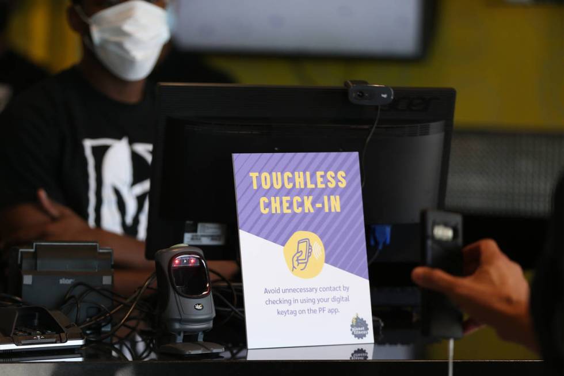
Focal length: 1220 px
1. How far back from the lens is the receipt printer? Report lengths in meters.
1.91 meters
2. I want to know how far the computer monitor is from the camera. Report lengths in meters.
1.95 meters
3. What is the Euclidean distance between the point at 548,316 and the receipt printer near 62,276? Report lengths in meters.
0.90 meters
